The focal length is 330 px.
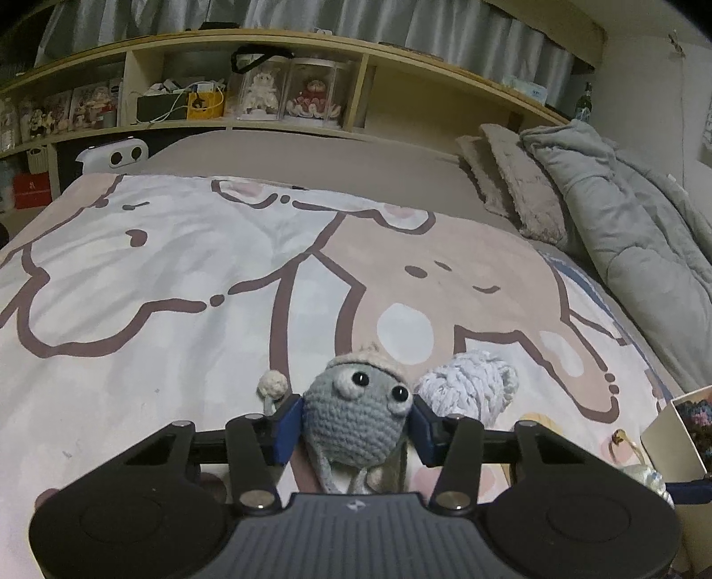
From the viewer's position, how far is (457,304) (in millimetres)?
291

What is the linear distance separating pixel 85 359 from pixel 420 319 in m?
0.241

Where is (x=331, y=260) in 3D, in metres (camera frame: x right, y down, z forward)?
(-0.022, -0.059, 0.297)

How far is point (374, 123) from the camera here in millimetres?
1020

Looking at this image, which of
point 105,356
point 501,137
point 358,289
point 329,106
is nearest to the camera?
point 105,356

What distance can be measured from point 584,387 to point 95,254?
448 millimetres

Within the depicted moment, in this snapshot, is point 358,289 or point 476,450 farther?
point 358,289

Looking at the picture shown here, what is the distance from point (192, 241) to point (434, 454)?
10.85 inches

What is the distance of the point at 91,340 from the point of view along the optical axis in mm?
160

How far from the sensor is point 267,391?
0.570ft

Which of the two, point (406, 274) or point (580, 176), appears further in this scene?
point (580, 176)

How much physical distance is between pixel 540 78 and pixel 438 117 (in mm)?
538

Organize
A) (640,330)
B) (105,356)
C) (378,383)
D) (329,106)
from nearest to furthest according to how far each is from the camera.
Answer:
(378,383) < (105,356) < (640,330) < (329,106)

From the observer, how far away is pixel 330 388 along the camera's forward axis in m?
0.134

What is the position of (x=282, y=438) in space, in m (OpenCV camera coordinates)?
(-0.025, 0.038, 0.105)

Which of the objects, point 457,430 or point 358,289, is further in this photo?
point 358,289

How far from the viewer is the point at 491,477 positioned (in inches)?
6.40

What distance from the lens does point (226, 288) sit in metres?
0.235

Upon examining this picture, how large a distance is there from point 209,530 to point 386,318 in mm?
212

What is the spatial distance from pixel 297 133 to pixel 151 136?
0.452 m

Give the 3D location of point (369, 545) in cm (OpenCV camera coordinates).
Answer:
(0.2, 3.8, 4.9)

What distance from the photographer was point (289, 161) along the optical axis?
0.580 metres

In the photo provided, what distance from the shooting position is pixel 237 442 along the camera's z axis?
8.5cm
